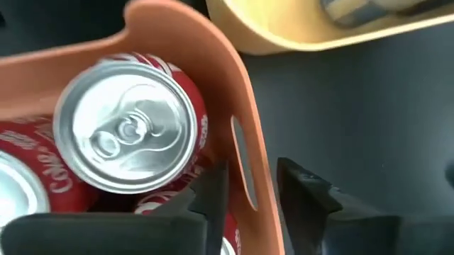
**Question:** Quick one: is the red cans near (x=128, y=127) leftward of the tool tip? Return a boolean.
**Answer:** true

